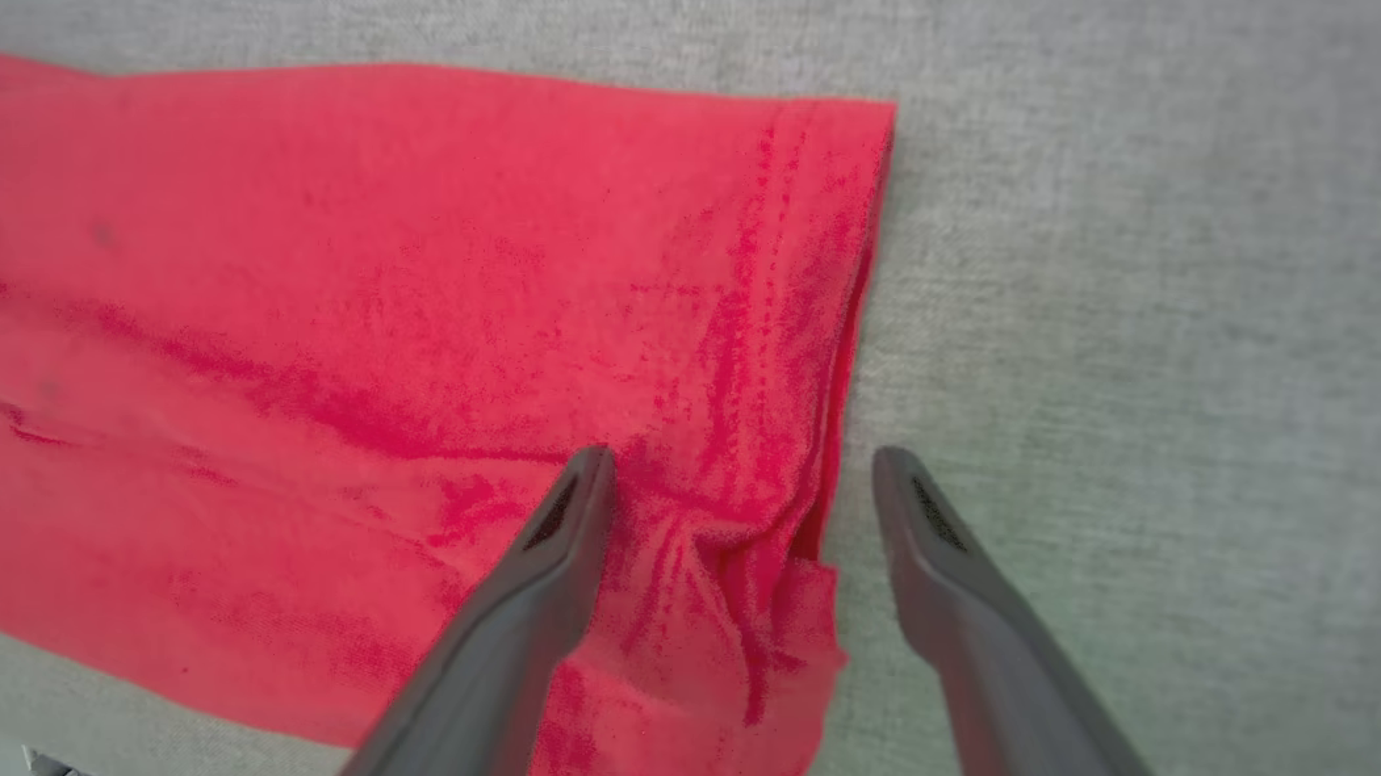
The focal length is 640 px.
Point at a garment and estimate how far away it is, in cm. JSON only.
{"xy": [355, 289], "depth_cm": 13.1}
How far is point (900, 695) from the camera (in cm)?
11.7
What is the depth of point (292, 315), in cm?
13.5
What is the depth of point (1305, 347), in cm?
10.0
